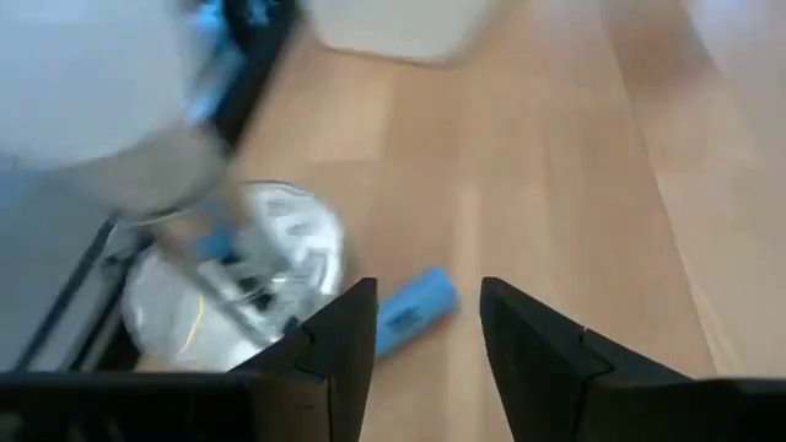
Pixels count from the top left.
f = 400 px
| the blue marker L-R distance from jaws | 0.004 metres to the left |
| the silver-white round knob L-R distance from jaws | 0.075 metres to the left |
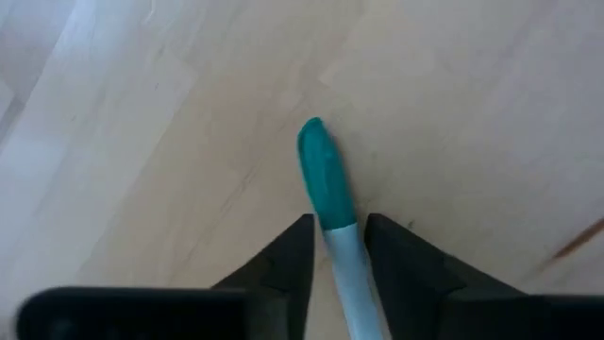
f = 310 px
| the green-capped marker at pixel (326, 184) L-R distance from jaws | 0.003 metres to the left |
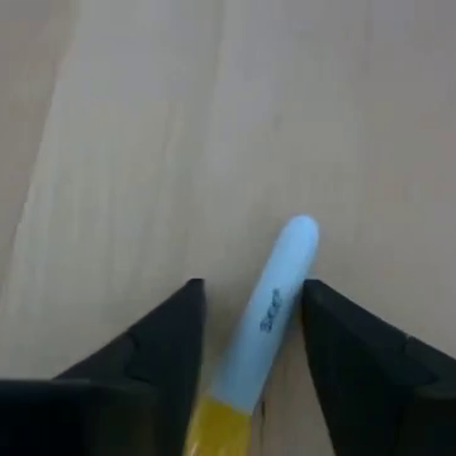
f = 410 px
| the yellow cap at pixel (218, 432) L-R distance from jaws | 0.009 metres to the left |
